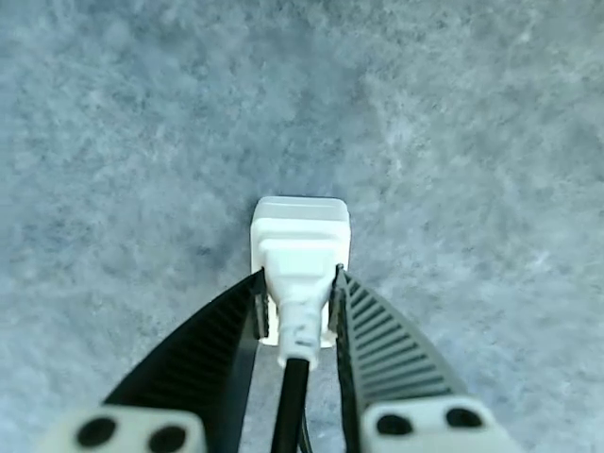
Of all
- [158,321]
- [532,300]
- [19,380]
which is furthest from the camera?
[19,380]

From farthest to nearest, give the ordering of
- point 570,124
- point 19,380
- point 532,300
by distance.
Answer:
point 19,380 > point 532,300 > point 570,124

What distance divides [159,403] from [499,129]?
84 mm

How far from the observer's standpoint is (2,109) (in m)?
0.100

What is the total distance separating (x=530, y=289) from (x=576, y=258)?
1.2 centimetres

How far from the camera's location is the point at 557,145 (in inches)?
3.22

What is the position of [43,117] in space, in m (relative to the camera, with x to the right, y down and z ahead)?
(-0.060, -0.026, 0.100)

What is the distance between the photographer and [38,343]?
156 mm

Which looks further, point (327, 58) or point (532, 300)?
point (532, 300)

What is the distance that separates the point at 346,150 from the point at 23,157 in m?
0.081

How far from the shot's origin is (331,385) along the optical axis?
14.1 cm

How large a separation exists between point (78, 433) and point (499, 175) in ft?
0.299

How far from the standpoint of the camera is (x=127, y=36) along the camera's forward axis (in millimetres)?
85

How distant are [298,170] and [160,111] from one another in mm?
33

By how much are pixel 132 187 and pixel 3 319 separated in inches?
3.48

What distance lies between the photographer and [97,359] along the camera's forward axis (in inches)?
6.08

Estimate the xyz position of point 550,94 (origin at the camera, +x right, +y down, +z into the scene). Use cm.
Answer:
(4.5, -2.4, 7.7)

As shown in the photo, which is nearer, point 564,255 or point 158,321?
point 564,255

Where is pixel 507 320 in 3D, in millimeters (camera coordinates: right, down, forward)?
(51, 23, 107)

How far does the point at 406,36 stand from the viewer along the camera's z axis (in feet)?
0.251

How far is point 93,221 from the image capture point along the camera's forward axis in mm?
116

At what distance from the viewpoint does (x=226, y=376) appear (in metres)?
0.090

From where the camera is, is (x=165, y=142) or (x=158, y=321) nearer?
(x=165, y=142)
